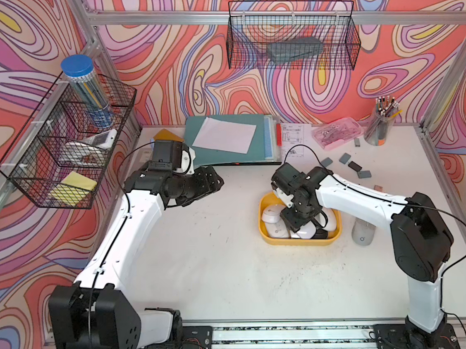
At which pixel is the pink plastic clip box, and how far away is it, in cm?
(330, 135), 118.9 cm
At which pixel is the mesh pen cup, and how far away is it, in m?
(376, 133), 1.145 m
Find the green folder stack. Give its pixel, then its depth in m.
(265, 147), 1.124 m
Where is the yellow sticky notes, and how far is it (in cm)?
(75, 187), 64.0 cm
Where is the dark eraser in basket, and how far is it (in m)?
(280, 52), 0.904 m
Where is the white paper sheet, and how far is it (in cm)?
(218, 134), 116.6 cm
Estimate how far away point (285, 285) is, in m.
0.843
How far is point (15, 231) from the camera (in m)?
0.674
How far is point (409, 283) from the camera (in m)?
0.585
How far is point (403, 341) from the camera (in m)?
0.740
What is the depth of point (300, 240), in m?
0.889
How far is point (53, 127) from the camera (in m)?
0.735
